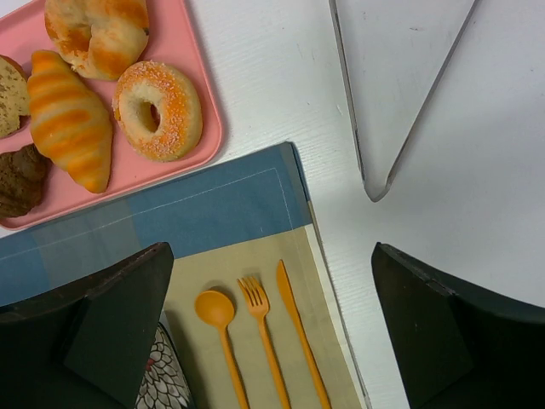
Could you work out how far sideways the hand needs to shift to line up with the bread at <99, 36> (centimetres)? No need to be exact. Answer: 16 centimetres left
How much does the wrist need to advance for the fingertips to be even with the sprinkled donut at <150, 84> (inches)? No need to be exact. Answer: 8 inches
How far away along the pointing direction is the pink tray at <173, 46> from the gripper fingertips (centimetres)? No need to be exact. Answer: 25 centimetres
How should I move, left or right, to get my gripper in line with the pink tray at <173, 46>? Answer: Left
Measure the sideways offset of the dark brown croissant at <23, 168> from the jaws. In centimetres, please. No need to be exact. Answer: 26 centimetres left
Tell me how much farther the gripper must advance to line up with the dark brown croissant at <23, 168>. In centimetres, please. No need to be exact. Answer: 17 centimetres
